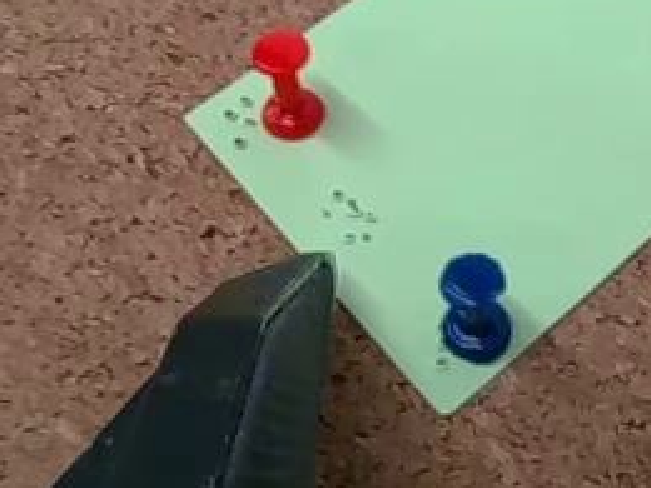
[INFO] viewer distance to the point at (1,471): 10.5 centimetres
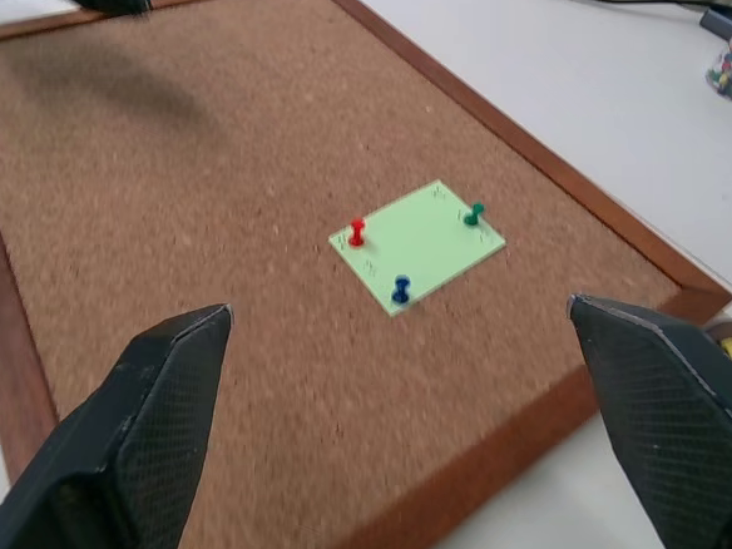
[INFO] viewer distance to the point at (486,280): 23.0 centimetres
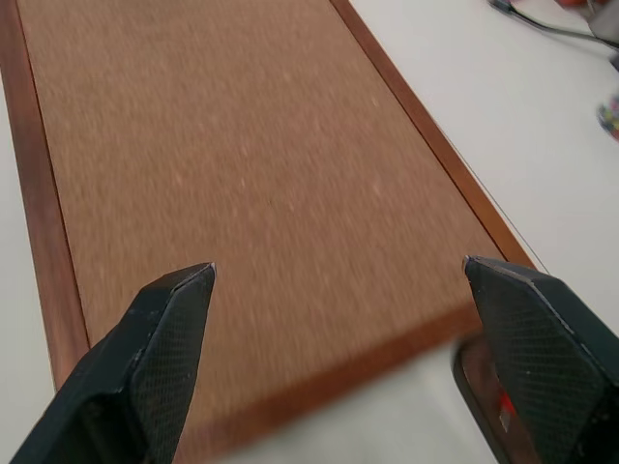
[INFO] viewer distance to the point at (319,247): 24.0 centimetres
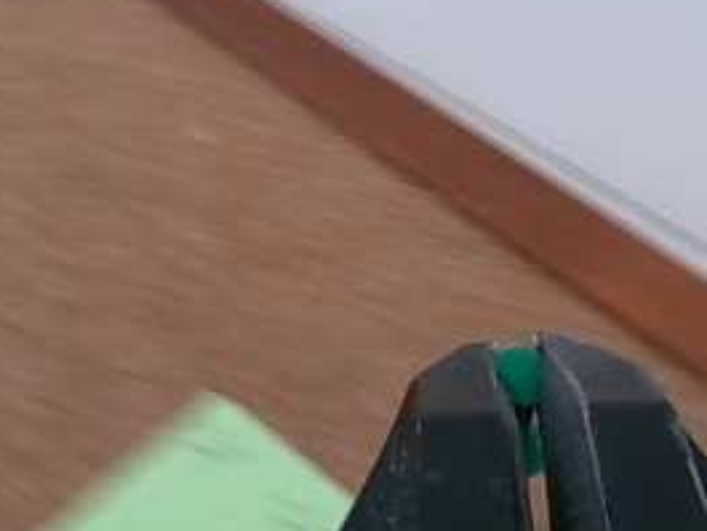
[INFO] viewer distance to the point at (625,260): 19.3 centimetres
